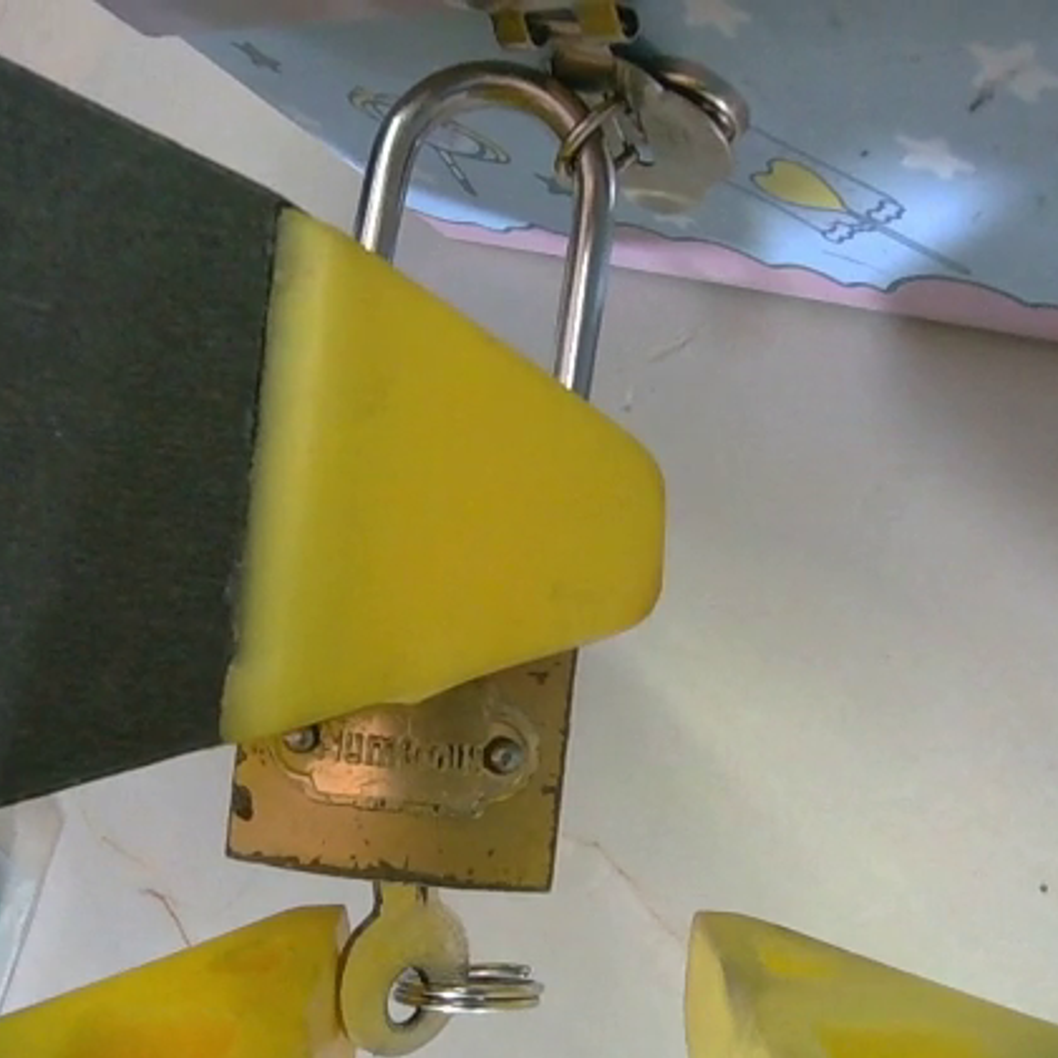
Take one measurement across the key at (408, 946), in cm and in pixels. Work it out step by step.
Physical size ≈ 1.5 cm
Edges: (374, 1050), (428, 888)
Size in the image = √((428 - 374)² + (1050 - 888)²) = 171 px
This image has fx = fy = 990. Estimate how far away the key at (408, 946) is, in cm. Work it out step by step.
Depth = focal length × physical size / size in the image = 990 × 1.5 / 171 = 8.7 cm
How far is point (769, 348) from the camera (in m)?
0.133
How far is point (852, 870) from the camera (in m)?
0.113
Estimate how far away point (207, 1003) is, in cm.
7.2
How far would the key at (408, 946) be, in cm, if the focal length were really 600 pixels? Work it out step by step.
Depth = focal length × physical size / size in the image = 600 × 1.5 / 171 = 5.3 cm
